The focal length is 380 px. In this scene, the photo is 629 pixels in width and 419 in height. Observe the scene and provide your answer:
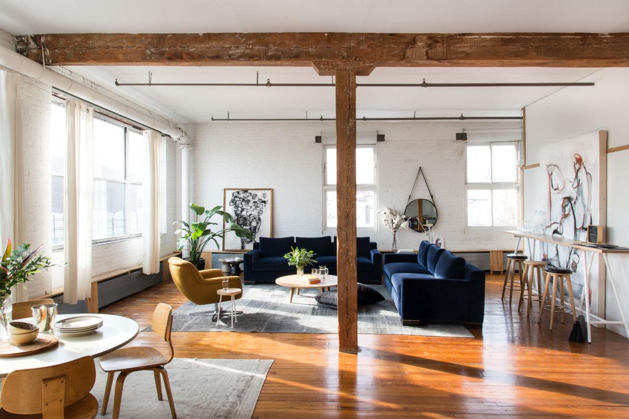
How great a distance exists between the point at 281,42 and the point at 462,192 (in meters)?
6.10

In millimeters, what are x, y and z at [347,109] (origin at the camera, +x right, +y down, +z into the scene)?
(360, -1089, 4152)

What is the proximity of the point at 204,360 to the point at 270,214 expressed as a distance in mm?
5094

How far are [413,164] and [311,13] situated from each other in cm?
561

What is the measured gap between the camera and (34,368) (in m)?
1.88

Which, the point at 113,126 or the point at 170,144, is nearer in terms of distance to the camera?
the point at 113,126

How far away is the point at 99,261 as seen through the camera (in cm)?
604

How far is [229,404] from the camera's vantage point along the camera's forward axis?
3082mm

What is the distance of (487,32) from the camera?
4180 mm

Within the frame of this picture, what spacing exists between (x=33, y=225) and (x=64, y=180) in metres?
0.86

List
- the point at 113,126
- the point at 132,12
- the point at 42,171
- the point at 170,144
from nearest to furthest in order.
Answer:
the point at 132,12 < the point at 42,171 < the point at 113,126 < the point at 170,144

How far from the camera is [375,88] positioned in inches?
247

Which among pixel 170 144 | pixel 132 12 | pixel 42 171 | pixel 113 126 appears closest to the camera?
pixel 132 12

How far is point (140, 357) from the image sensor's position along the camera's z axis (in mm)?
2895

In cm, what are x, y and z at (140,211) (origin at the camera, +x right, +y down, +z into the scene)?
(-333, 5, 734)

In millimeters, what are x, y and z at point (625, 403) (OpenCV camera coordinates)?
(2551, 1589, 3139)

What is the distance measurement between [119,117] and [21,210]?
2858mm

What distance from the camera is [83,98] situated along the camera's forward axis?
5.28 metres

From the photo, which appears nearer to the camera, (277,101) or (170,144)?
(277,101)

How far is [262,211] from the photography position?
29.1 feet

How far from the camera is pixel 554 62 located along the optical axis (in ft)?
13.6

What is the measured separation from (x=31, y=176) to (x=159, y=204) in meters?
3.00
